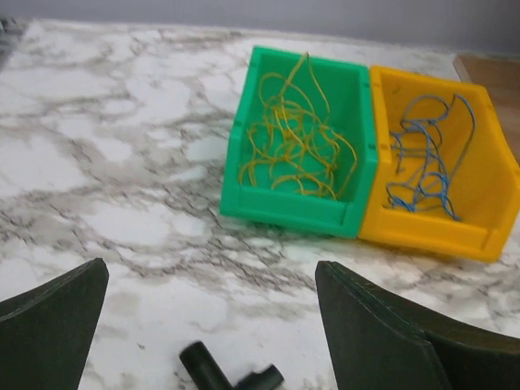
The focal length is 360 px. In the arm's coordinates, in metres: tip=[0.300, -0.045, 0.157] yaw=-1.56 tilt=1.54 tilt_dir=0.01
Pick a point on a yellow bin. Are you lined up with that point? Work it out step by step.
Yellow bin: at (486, 187)
Going straight down, the gripper lands at: (209, 364)
Offset right in the picture ≈ 0.242 m
Offset up in the picture ≈ 0.146 m
Picture right, in the arm's axes = (cos(yaw), sin(yaw)) = (cos(-1.56), sin(-1.56)) = (0.011, -1.000)
Picture up, in the arm's axes = (-sin(yaw), cos(yaw)) = (1.000, 0.011)
Move = offset right · picture right + offset up · picture up = 0.242 · (0.011, -1.000) + 0.146 · (1.000, 0.011) = (0.149, -0.240) m
Goal = tip + move = (0.300, -0.045) + (0.149, -0.240) = (0.449, -0.285) m
Distance to move = √(0.149² + (-0.240)²) = 0.282 m
Lined up (within 0.02 m)? 0.282 ≥ 0.02, so no
